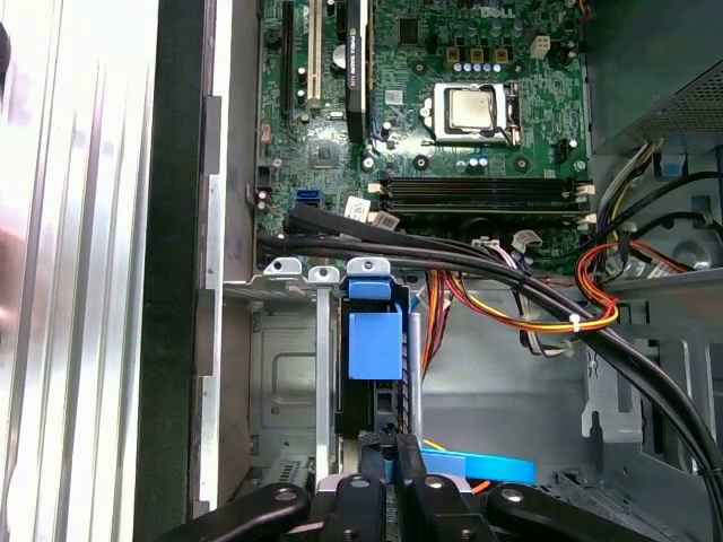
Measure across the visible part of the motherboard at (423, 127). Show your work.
Real span ≈ 24.6 cm
Opposite edges: (259, 127), (586, 127)
Span in pixels = 586 - 259 = 327 px
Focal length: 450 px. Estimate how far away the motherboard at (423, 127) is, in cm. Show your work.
Depth = focal length × real span / span in pixels = 450 × 24.6 / 327 = 33.9 cm
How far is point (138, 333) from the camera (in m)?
0.33
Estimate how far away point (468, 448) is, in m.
0.32
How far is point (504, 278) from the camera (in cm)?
26.1
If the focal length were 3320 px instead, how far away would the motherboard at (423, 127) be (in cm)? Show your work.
Depth = focal length × real span / span in pixels = 3320 × 24.6 / 327 = 249.8 cm
